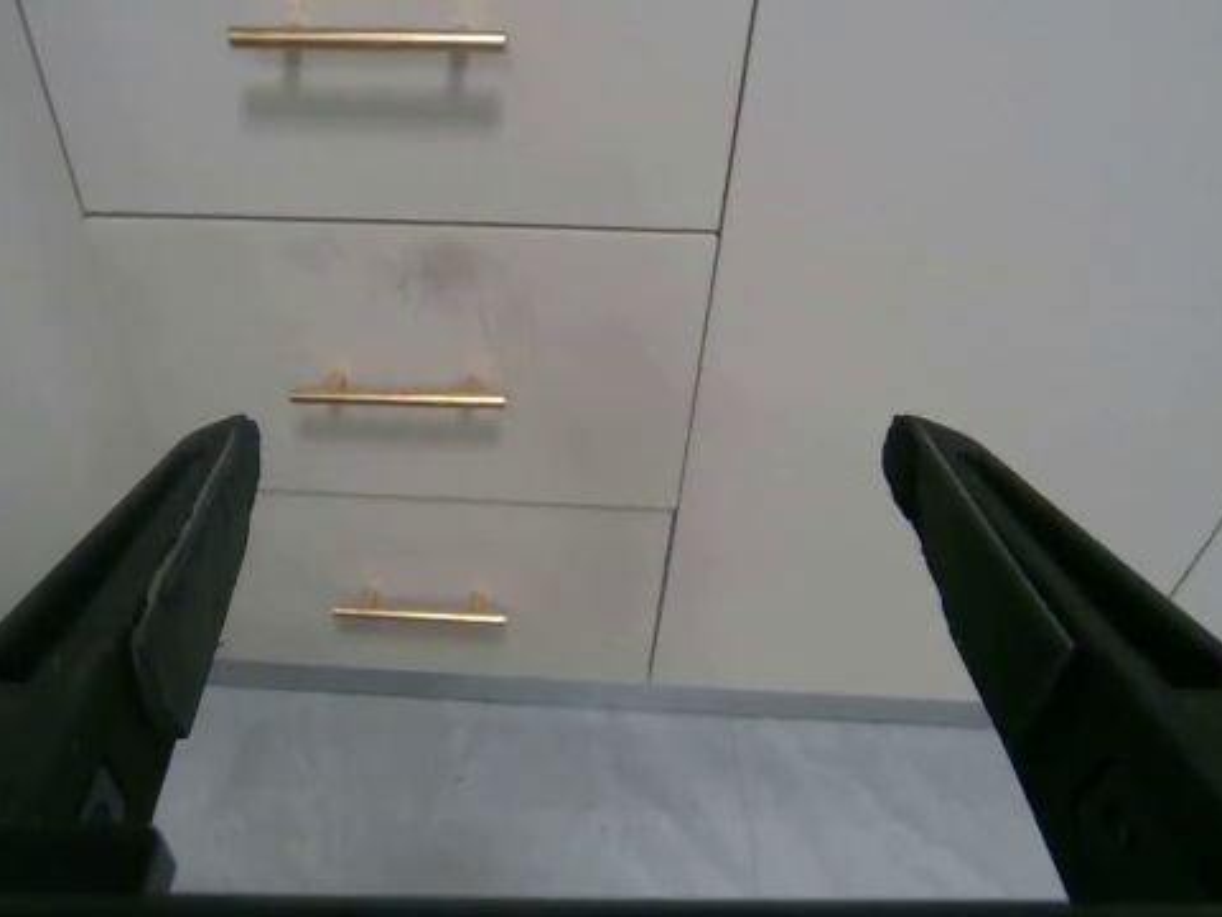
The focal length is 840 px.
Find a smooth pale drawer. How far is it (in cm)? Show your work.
Pixel: (566, 131)
Edge pixels: (57, 114), (734, 114)
Size in the image = 734 − 57 = 677 px
True size ≈ 40.4 cm
Distance = focal length × true size ÷ size in the image = 840 × 40.4 ÷ 677 = 50.1 cm
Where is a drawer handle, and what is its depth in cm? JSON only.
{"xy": [431, 615], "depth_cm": 73.0}
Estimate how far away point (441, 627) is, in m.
0.77
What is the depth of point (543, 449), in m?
0.63
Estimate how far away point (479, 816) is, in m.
0.79
